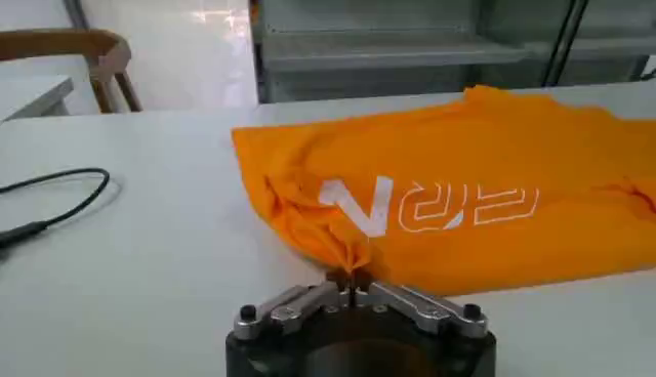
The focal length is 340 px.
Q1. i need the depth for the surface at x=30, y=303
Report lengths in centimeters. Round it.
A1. 22 cm

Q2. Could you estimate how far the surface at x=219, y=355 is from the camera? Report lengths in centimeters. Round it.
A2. 19 cm

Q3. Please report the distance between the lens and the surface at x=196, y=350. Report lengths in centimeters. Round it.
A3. 19 cm

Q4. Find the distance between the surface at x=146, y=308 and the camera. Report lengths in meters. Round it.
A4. 0.21 m

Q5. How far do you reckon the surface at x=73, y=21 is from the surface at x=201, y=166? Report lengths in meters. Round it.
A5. 1.48 m

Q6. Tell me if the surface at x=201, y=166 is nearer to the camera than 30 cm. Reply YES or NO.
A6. NO

